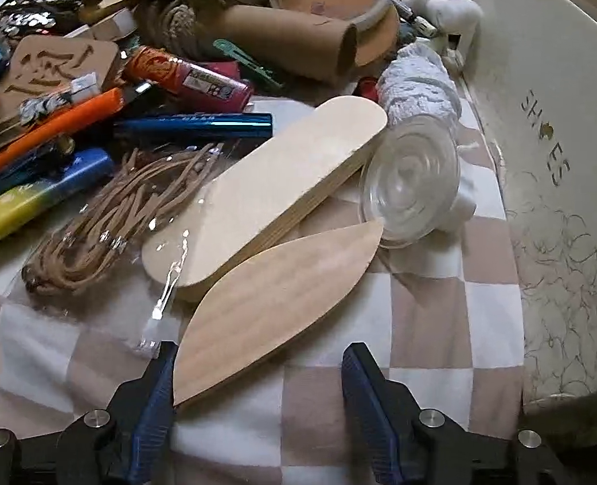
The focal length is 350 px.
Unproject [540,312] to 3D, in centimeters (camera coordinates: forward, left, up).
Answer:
(12.8, -10.8, -2.9)

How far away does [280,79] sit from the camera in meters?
0.201

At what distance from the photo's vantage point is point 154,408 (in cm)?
8.0

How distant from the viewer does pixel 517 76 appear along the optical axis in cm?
16.6

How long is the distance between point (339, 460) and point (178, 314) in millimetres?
78

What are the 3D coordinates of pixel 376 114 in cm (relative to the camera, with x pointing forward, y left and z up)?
(16.4, -3.9, 6.3)

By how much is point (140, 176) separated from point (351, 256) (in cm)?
9.3

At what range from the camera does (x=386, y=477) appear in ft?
0.221

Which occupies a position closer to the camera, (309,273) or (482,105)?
(309,273)

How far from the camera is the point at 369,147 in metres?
0.158

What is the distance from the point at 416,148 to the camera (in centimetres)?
14.0

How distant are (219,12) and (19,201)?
16.7 centimetres

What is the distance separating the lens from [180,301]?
0.401ft

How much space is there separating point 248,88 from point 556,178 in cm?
16.1

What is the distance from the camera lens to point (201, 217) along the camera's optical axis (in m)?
0.128

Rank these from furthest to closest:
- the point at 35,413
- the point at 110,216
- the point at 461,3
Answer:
the point at 461,3
the point at 110,216
the point at 35,413

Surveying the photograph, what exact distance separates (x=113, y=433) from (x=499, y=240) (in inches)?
6.91

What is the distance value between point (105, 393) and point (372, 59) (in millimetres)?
234

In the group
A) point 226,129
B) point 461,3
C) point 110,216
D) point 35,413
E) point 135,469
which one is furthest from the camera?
point 461,3

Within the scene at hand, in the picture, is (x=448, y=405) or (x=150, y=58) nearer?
(x=448, y=405)

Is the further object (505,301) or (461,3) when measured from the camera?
(461,3)

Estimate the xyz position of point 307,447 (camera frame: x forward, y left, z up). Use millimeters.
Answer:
(106, -4, -69)

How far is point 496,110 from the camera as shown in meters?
0.196
